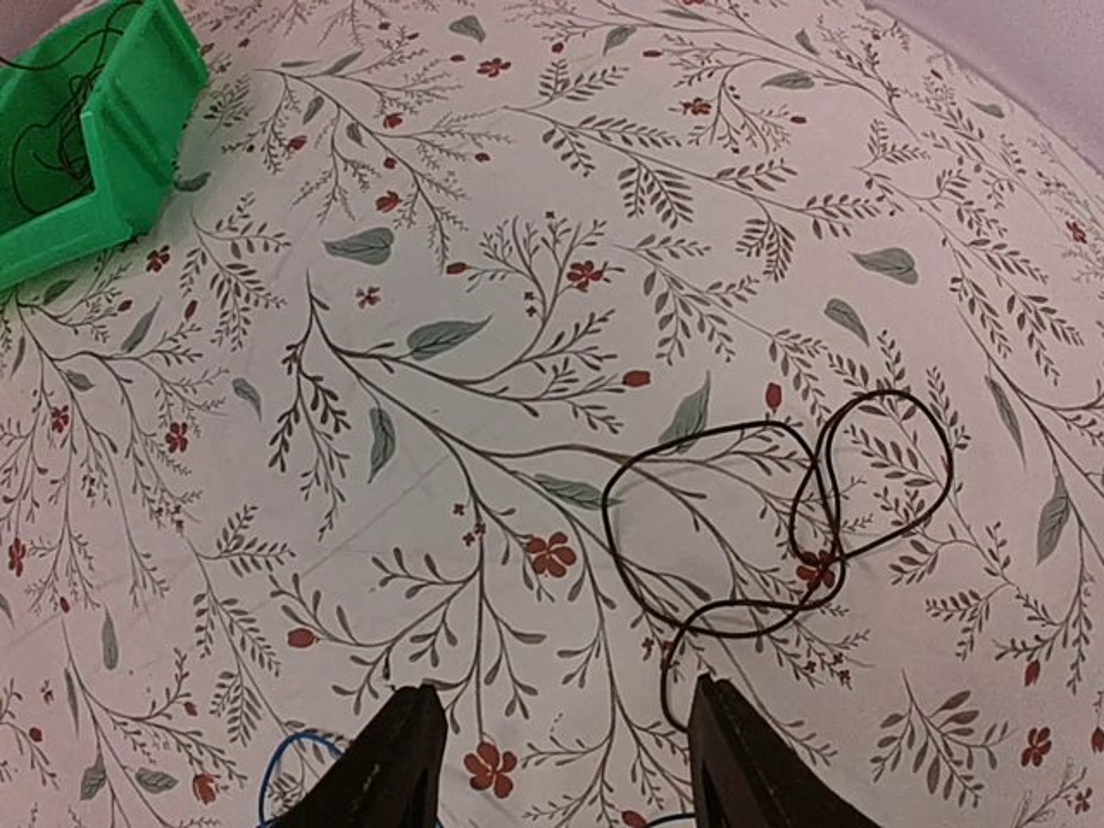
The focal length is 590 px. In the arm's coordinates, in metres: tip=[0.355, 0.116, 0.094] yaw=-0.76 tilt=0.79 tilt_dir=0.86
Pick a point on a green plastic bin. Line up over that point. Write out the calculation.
Green plastic bin: pixel (144, 95)
Going straight down, the gripper lands at: (577, 667)
Gap right in the picture ≈ -0.216 m
Gap up in the picture ≈ 0.257 m
Picture right, in the arm's axes = (cos(yaw), sin(yaw)) = (cos(-0.76), sin(-0.76)) = (0.725, -0.689)
Picture up, in the arm's axes = (-sin(yaw), cos(yaw)) = (0.689, 0.725)
Move = gap right · picture right + gap up · picture up = -0.216 · (0.725, -0.689) + 0.257 · (0.689, 0.725) = (0.020, 0.335) m
New position = tip + move = (0.355, 0.116) + (0.020, 0.335) = (0.375, 0.451) m
Length of the move = √(0.020² + 0.335²) = 0.336 m
Lined up already (within 0.02 m)? 0.336 ≥ 0.02, so no
